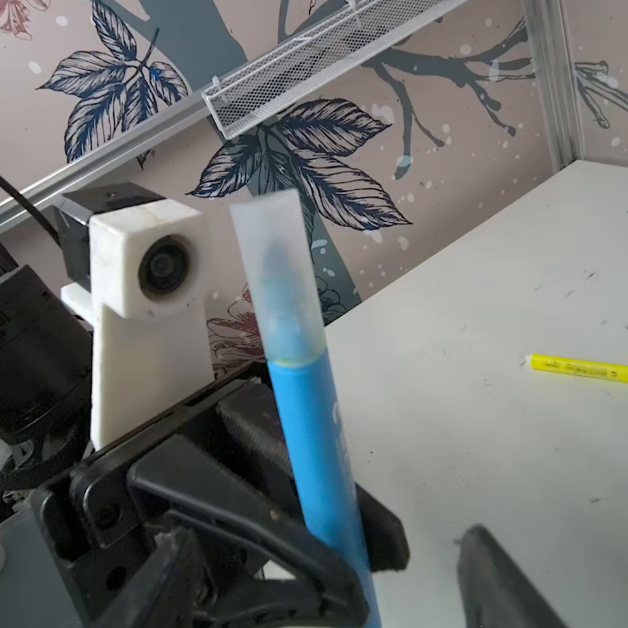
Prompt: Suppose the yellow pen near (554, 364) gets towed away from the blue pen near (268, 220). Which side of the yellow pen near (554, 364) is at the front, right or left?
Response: right

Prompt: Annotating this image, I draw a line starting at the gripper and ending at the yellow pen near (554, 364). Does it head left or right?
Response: right

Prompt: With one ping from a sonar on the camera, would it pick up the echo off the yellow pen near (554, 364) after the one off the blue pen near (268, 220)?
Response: yes

